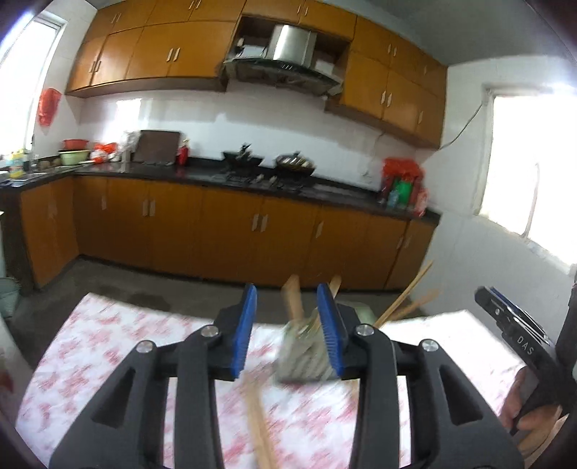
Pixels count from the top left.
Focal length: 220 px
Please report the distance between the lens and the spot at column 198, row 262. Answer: Approximately 1.42 m.
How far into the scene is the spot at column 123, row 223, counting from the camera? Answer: It's roughly 1.22 m from the lens.
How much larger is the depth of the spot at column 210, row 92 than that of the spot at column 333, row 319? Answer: Estimated 1.41 m.
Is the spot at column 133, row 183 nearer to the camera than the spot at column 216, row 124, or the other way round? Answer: It's the spot at column 133, row 183.
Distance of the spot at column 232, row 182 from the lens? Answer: Roughly 1.34 m from the viewpoint.
